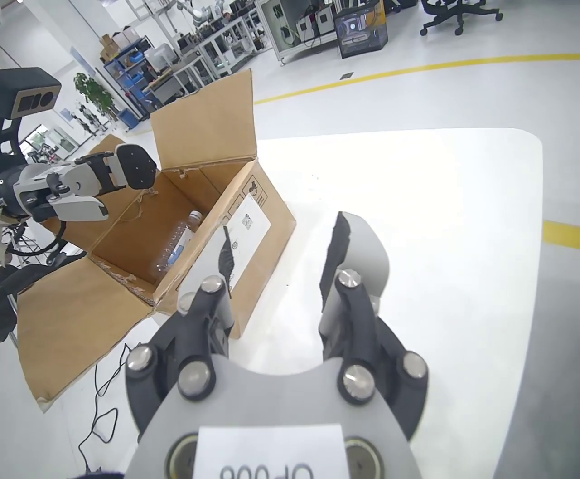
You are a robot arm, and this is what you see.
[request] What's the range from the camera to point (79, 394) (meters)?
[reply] 1.225 m
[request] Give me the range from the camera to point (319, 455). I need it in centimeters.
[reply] 4.5 cm
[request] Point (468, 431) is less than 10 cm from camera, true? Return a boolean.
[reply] false
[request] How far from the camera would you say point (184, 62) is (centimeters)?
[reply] 442.1 cm
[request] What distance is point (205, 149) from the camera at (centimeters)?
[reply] 39.1 cm
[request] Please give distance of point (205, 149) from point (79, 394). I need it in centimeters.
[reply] 182.5 cm
